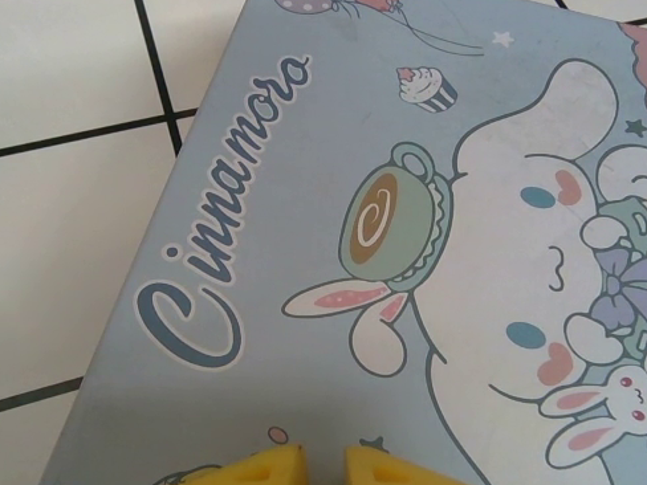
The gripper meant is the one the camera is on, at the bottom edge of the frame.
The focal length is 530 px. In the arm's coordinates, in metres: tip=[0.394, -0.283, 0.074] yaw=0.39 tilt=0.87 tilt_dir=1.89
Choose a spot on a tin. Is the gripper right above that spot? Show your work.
Tin: pixel (291, 214)
Where the gripper would land: (322, 473)
Offset right in the image ≈ -0.007 m
Offset up in the image ≈ 0.052 m
Image right, in the arm's axes = (cos(yaw), sin(yaw)) = (cos(0.39), sin(0.39)) = (0.925, 0.380)
Image up, in the arm's axes = (-sin(yaw), cos(yaw)) = (-0.380, 0.925)
Move = offset right × image right + offset up × image up = -0.007 × (0.925, 0.380) + 0.052 × (-0.380, 0.925) = (-0.026, 0.045) m
Goal = tip + move = (0.394, -0.283) + (-0.026, 0.045) = (0.368, -0.238) m
Distance to move = √((-0.026)² + 0.045²) = 0.052 m
Lined up (within 0.02 m)? 0.052 ≥ 0.02, so no
